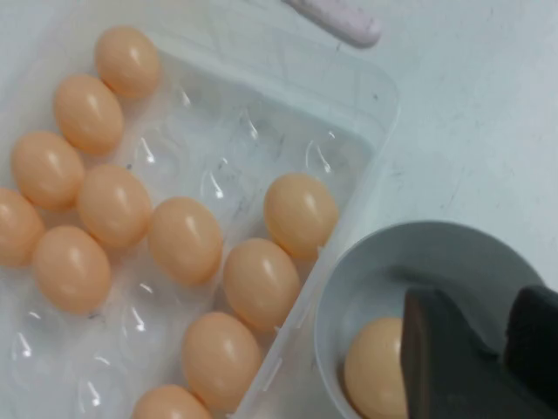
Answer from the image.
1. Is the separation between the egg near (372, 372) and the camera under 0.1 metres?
No.
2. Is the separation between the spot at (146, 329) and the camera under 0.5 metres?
Yes.
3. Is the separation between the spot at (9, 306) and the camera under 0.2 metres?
No.
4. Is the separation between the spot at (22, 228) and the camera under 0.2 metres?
No.
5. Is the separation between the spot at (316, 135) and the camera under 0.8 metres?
Yes.
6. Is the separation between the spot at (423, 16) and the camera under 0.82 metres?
Yes.
